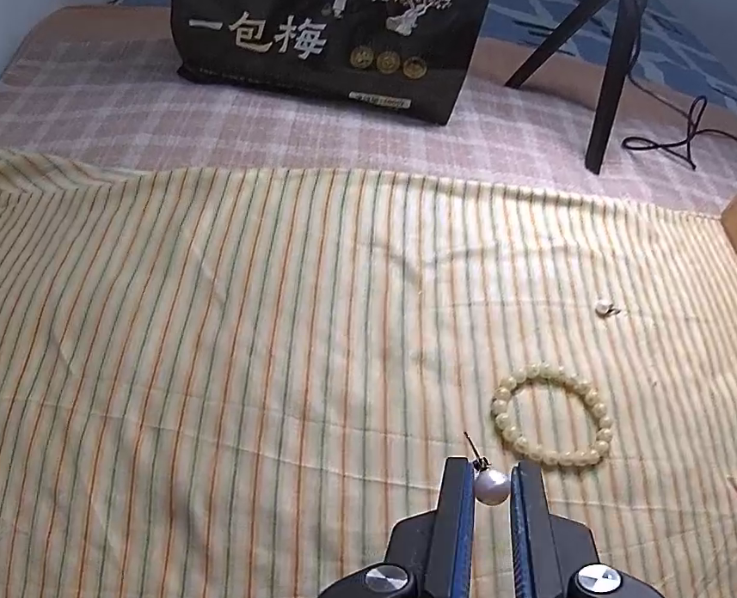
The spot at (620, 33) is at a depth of 34.9 centimetres.
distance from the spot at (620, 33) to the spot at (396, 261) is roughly 26.6 centimetres
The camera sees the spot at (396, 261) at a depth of 29.6 centimetres.
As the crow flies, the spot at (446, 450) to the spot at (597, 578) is 16.7 centimetres.
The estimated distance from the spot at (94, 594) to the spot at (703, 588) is 27.8 centimetres.
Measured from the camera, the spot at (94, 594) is 16.9 centimetres away.
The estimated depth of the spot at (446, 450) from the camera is 23.1 centimetres.
